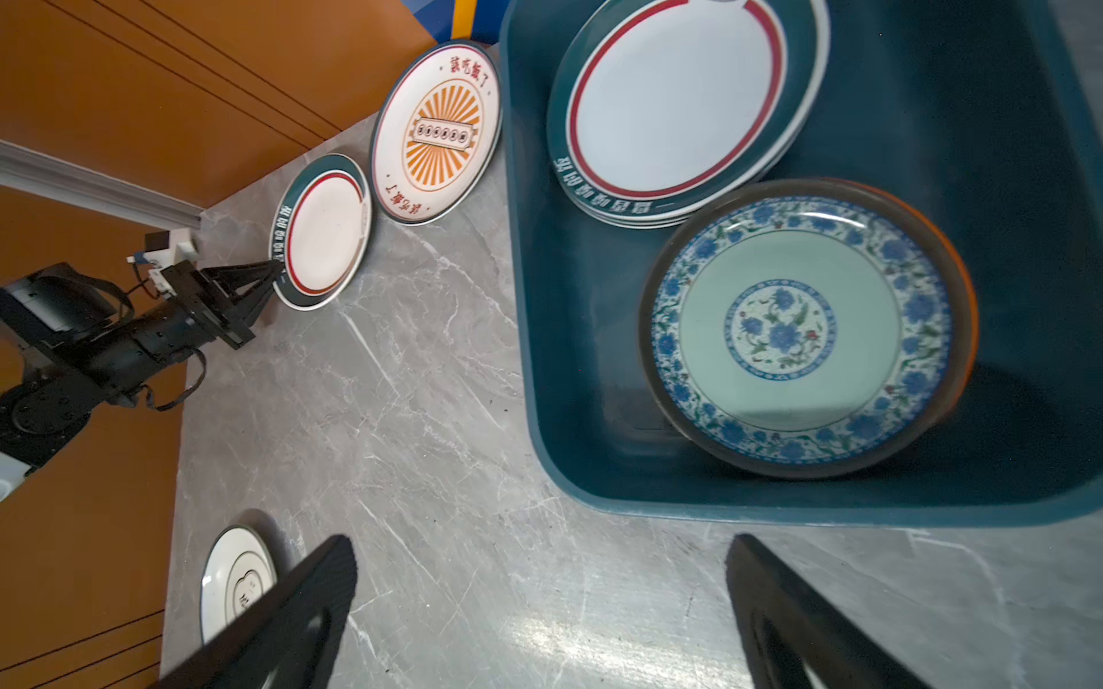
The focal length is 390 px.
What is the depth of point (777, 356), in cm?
22.0
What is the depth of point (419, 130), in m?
0.42
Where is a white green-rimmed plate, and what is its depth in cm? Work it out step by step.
Location: (323, 213)
Opposite edges: (300, 309), (339, 154)
Span in pixels = sqrt((339 - 300)**2 + (309 - 154)**2) = 160 px
Actual span ~ 18.4 cm
Distance = focal length * actual span / span in pixels = 390 * 18.4 / 160 = 44.8 cm
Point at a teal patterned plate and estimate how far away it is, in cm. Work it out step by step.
Location: (810, 307)
Opposite edges: (807, 180), (807, 477)
Span in pixels = 477 - 180 = 297 px
Actual span ~ 14.8 cm
Distance = focal length * actual span / span in pixels = 390 * 14.8 / 297 = 19.4 cm
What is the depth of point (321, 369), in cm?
46.3
